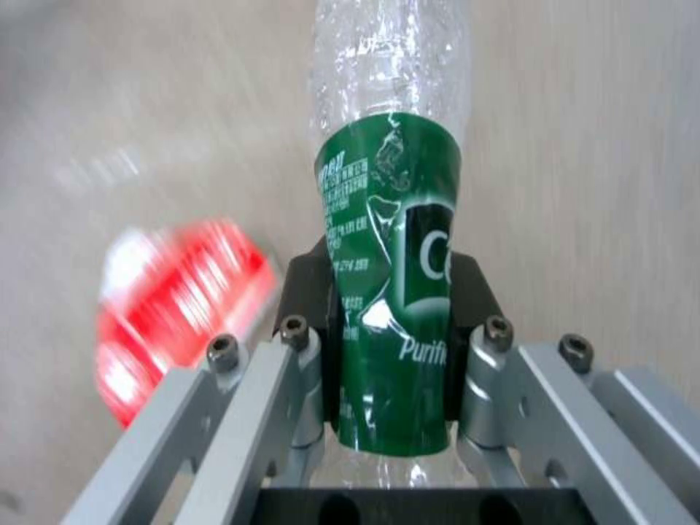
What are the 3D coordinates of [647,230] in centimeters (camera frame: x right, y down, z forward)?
(23.3, -2.0, 27.8)

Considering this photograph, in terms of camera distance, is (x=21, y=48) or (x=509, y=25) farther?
(x=21, y=48)

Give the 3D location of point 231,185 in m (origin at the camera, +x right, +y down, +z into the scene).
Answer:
(-0.140, -0.069, 0.420)

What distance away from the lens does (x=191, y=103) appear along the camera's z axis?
19.84 inches

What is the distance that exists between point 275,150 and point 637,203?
355 mm

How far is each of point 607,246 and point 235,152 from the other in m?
0.391

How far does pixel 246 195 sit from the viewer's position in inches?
16.03

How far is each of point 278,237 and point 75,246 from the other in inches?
11.26

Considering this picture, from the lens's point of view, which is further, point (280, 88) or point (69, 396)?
point (280, 88)

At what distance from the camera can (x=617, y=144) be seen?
1.024ft

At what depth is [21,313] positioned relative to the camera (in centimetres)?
42.9

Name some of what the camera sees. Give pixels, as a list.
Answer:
- clear bottle (387,292)

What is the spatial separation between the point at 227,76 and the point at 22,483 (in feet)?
1.369

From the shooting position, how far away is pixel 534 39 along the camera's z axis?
384 mm

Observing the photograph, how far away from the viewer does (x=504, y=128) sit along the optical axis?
1.149ft

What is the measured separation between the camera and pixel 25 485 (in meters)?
0.337

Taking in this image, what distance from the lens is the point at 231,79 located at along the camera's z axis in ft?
1.642
